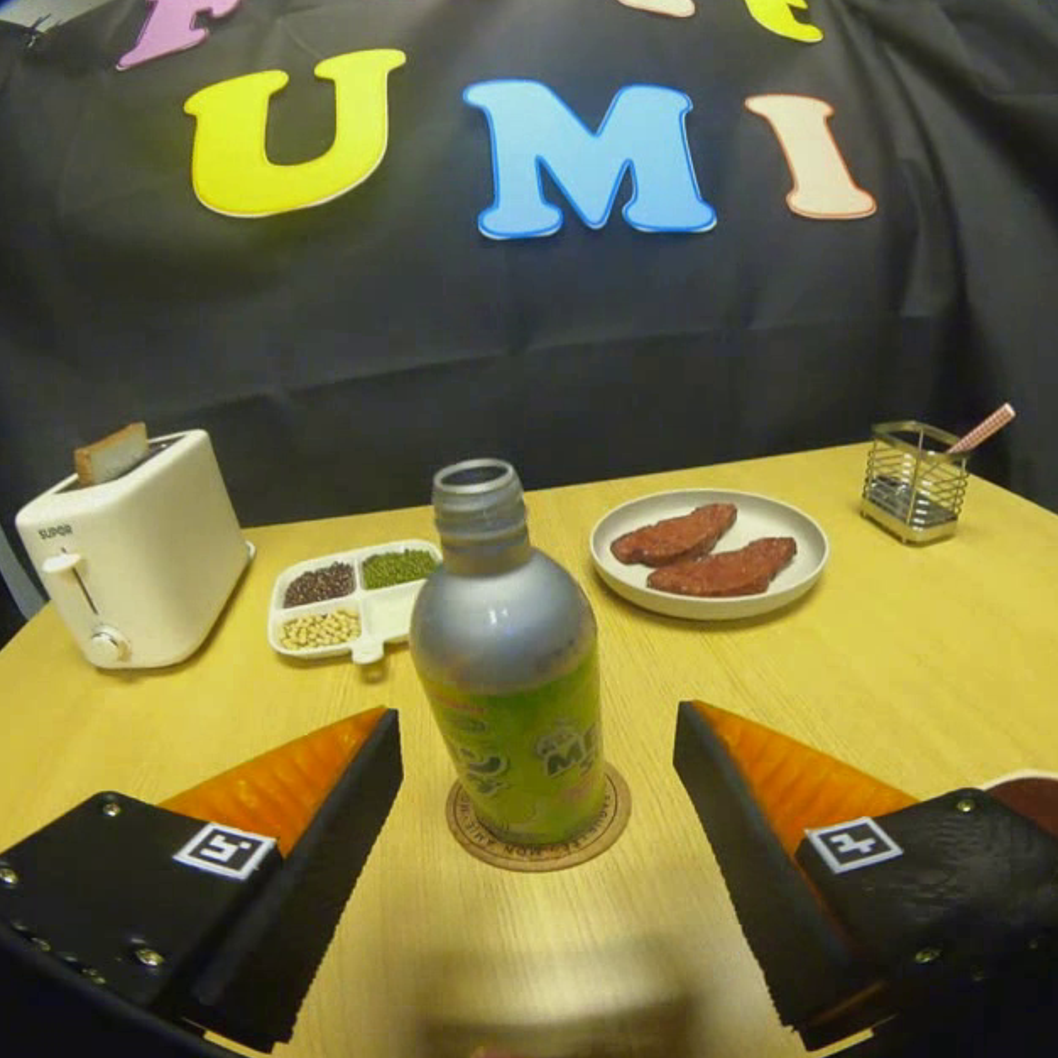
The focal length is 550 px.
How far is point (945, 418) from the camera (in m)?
0.810
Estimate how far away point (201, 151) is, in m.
0.479
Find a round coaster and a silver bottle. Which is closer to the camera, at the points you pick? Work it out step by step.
Round coaster: pixel (543, 856), depth ~ 19.9 cm
Silver bottle: pixel (511, 648), depth ~ 14.9 cm
Compare the depths: 14.9 < 19.9
Closer: silver bottle
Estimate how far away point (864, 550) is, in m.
0.421
